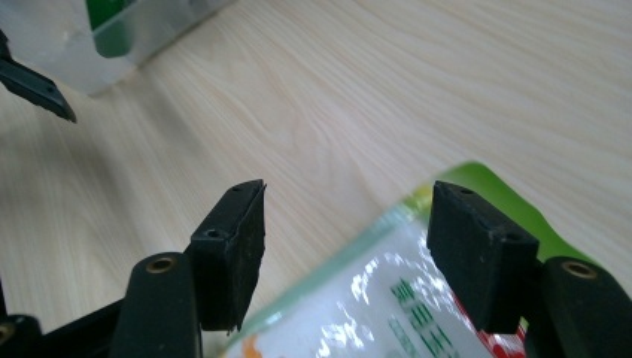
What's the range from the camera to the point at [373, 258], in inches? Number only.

6.4

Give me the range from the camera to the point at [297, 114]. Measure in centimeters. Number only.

25.1

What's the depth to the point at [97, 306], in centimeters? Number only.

22.0

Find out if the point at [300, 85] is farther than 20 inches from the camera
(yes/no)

no

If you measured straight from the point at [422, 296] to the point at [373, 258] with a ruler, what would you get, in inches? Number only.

1.1

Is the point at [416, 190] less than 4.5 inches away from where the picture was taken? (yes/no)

no

